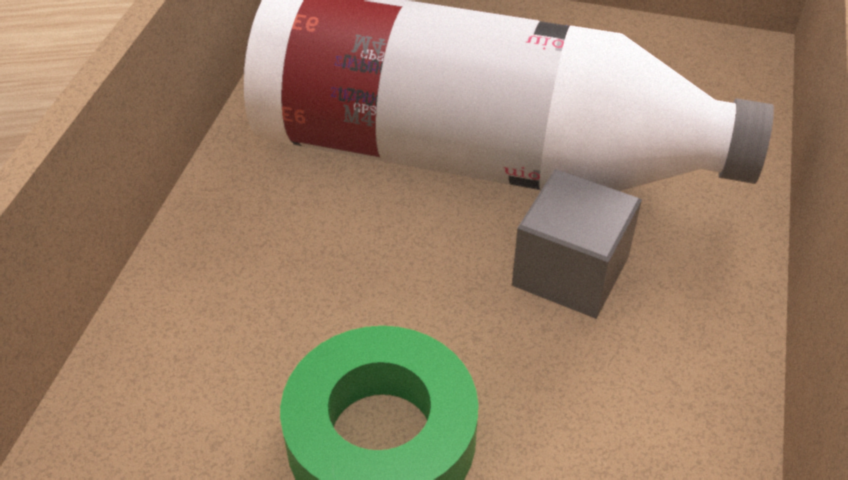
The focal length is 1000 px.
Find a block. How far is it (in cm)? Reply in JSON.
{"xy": [574, 242], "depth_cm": 33.5}
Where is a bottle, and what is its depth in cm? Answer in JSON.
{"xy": [487, 96], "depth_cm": 35.6}
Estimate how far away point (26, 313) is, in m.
0.313
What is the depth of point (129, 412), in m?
0.328
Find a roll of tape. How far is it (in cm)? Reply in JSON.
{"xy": [375, 374], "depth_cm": 32.4}
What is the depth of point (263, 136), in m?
0.397
